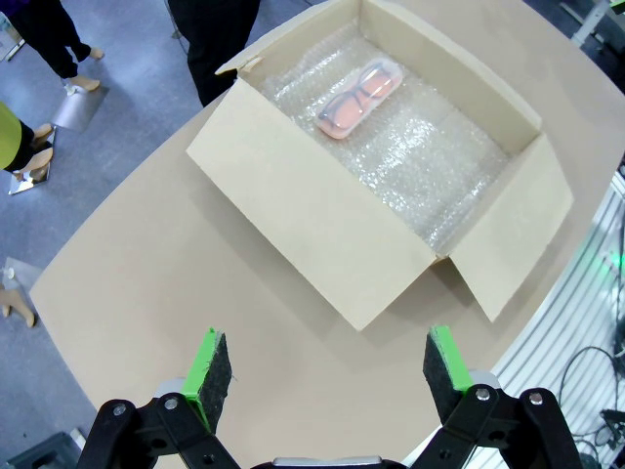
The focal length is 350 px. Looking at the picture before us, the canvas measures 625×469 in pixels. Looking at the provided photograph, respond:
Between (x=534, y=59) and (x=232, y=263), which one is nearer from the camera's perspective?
(x=232, y=263)

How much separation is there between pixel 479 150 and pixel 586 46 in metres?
1.937

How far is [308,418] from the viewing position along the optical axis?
17.07 inches

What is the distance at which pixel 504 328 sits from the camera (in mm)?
452

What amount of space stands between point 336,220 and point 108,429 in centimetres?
34.6

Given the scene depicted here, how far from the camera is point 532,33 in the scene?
1.907ft

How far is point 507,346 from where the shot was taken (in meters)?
0.446

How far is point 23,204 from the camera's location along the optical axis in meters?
1.489

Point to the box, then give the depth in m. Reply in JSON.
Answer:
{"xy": [322, 229], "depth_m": 0.409}

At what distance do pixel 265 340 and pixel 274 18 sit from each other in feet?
6.124

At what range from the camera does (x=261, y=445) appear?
1.397 feet

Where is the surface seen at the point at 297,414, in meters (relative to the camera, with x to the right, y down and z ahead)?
(-0.020, 0.234, 0.435)

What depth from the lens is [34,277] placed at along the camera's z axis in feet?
4.588

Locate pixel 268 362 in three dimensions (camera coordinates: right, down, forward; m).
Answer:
(-0.059, 0.164, 0.452)

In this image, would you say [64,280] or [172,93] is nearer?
[64,280]

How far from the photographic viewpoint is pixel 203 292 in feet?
1.554

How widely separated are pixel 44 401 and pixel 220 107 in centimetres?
175.1

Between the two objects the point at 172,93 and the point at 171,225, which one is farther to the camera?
the point at 172,93
